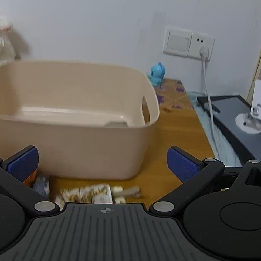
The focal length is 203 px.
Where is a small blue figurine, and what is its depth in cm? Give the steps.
Pixel: (157, 74)
Opposite edges: (152, 65), (161, 83)
Size in the image = √((161 - 152)² + (83 - 65)²) = 20 px
Actual size ≈ 6.0 cm
Distance = focal length × actual size / size in the image = 203 × 6.0 / 20 = 60.9 cm
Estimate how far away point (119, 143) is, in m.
0.242
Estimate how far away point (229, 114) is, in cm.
55.2
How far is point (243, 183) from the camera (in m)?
0.061
